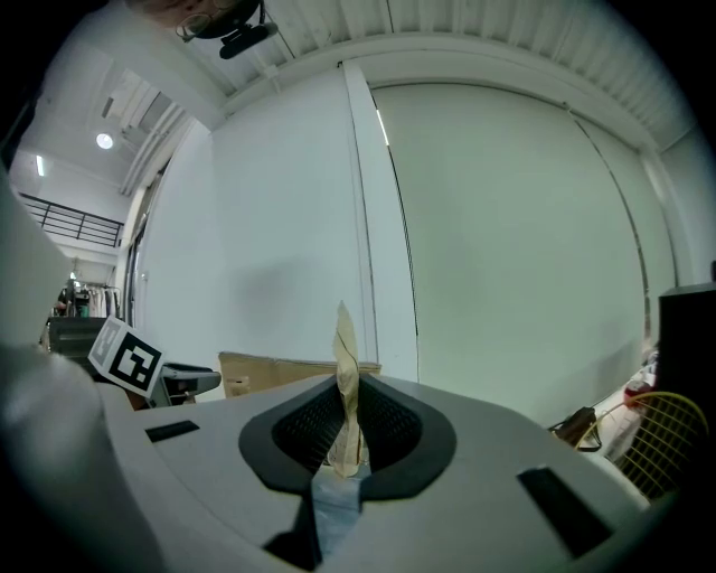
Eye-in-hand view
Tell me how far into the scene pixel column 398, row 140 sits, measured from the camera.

0.601 metres

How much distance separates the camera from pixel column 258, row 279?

0.526 metres

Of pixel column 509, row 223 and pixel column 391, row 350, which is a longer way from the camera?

pixel column 509, row 223

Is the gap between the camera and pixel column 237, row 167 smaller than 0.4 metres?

no

